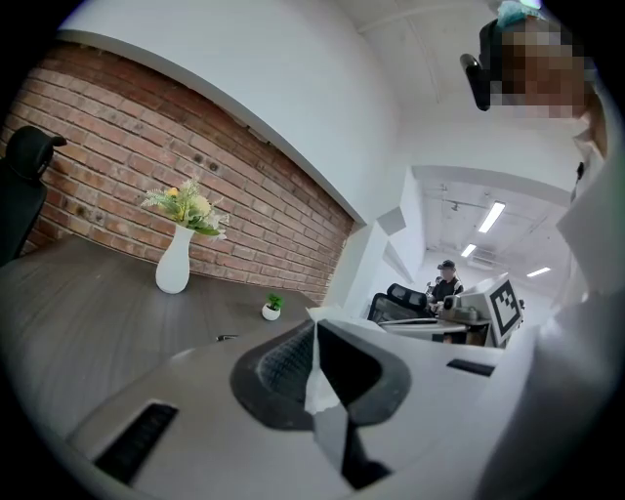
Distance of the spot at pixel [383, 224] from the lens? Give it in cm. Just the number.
121.2
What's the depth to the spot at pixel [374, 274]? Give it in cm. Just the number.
137.6
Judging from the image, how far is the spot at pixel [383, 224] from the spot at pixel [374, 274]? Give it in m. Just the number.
0.501
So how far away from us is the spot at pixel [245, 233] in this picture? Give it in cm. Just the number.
65.8
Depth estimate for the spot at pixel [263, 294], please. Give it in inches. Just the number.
26.5
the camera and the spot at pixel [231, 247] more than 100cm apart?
no
